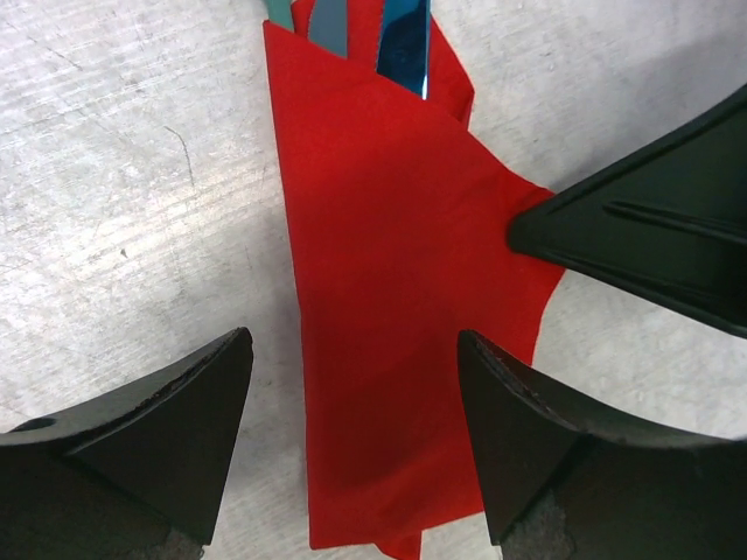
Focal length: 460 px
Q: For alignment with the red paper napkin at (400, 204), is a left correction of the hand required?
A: Nope
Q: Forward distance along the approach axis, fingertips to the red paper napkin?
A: Close to 4 cm.
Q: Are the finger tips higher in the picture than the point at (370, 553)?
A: Yep.
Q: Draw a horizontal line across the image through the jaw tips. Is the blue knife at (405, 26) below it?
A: Nope.
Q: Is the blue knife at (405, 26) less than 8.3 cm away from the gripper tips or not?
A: Nope
